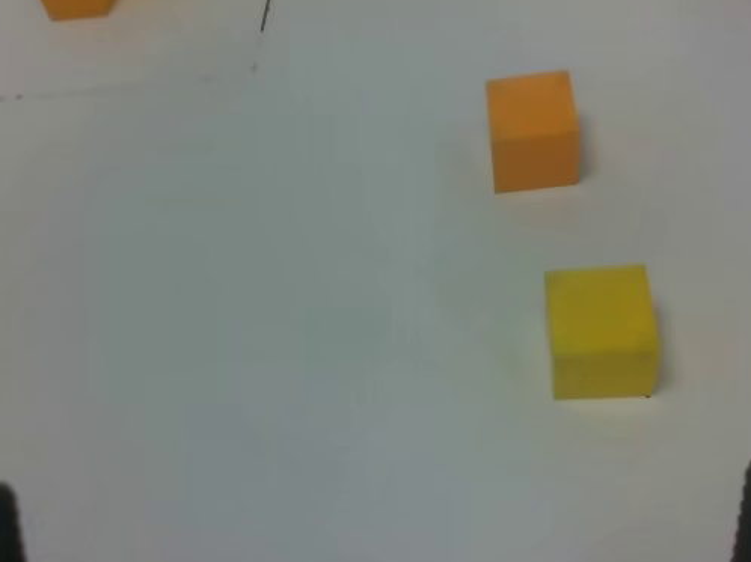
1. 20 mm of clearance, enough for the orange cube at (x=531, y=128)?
no
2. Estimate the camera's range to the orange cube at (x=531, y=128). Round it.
about 43 cm
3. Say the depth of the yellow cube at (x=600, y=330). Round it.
about 36 cm
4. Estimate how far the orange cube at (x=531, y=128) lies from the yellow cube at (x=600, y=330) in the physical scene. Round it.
about 12 cm
